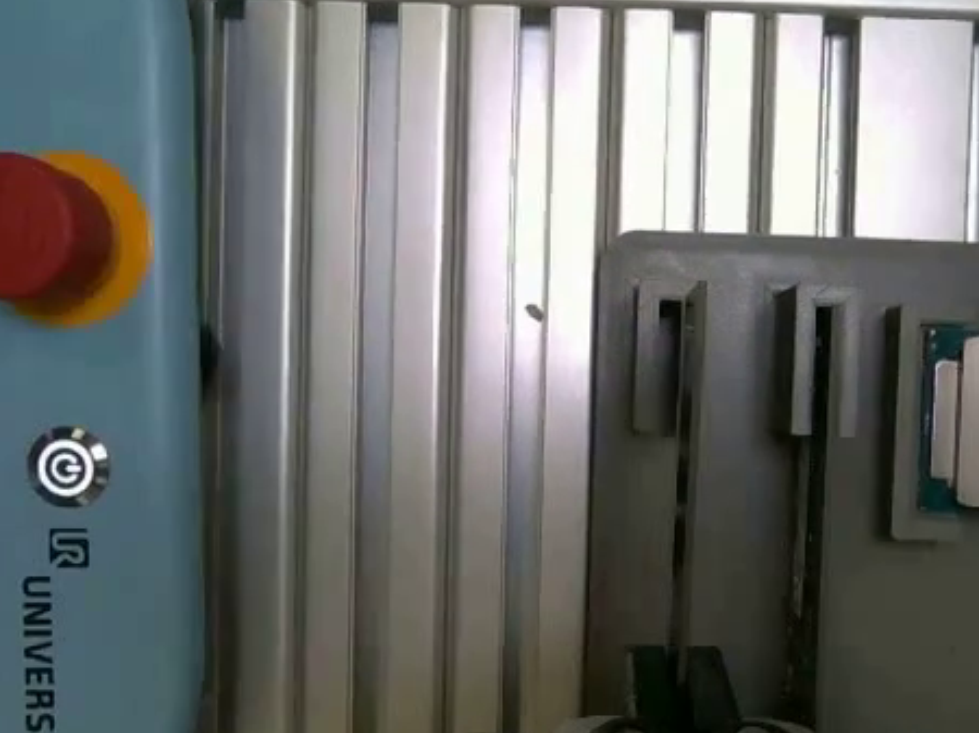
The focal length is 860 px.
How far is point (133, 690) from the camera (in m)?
0.187
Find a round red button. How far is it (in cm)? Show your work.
Position in the image: (25, 233)
Edge pixels: (22, 155), (22, 299)
Size in pixels = 299 − 155 = 144 px
Actual size ≈ 2.7 cm
Distance = focal length × actual size / size in pixels = 860 × 2.7 / 144 = 16.1 cm
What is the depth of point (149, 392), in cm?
18.4
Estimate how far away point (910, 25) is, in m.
0.222
